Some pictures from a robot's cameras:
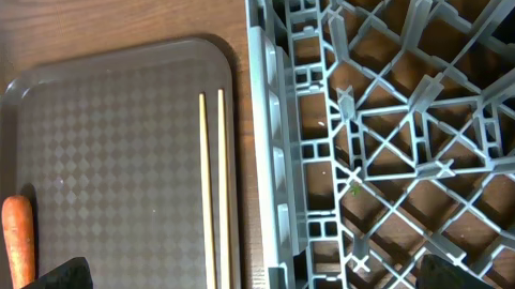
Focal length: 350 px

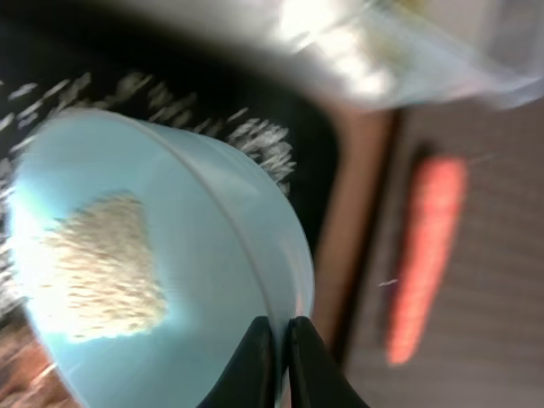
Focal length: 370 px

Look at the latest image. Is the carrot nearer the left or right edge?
Right.
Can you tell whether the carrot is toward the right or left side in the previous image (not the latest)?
Left.
